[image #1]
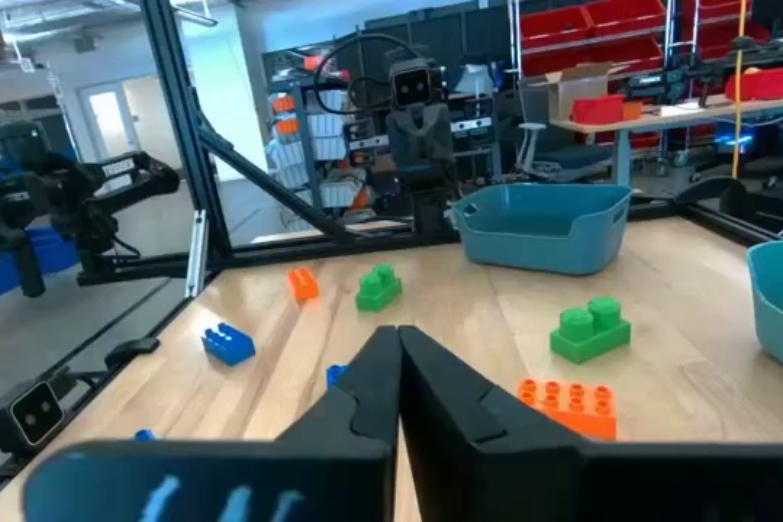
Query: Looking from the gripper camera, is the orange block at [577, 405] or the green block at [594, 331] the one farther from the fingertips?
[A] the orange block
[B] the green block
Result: [B]
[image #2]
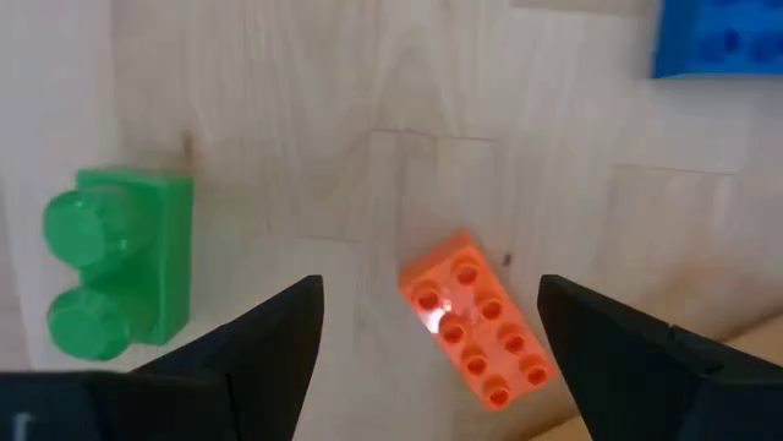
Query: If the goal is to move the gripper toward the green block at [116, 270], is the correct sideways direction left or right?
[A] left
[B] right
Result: [A]
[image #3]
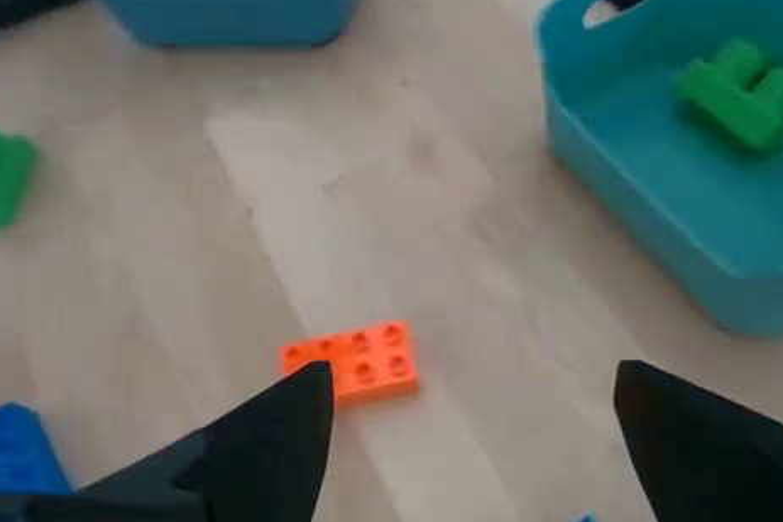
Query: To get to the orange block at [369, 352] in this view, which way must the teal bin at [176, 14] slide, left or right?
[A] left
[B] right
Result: [B]
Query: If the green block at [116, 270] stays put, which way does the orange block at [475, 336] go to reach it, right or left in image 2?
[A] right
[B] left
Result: [B]
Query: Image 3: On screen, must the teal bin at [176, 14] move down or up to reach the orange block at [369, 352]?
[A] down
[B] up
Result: [A]
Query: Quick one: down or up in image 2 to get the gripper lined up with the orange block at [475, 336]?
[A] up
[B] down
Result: [B]
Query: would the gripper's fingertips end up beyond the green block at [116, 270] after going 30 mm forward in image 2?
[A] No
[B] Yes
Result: [B]
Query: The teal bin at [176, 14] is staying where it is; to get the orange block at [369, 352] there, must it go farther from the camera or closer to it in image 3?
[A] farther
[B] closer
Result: [A]
